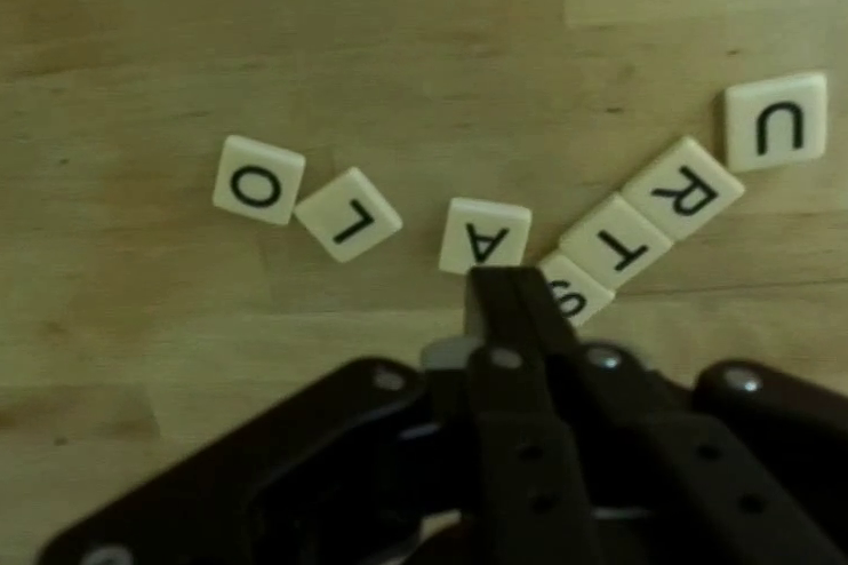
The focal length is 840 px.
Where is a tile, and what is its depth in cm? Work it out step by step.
Location: (485, 232)
Endpoints: (444, 232), (525, 247)
Apparent size = sqrt((525 - 444)^2 + (247 - 232)^2) = 82 px
True size ≈ 1.9 cm
Depth = focal length * true size / apparent size = 840 * 1.9 / 82 = 19.5 cm
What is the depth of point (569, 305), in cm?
20.1
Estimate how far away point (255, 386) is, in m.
0.232
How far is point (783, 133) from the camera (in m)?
0.172
